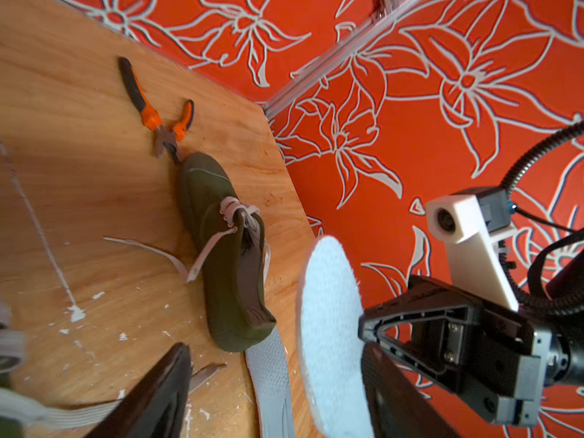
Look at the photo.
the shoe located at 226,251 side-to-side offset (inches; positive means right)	-2.2
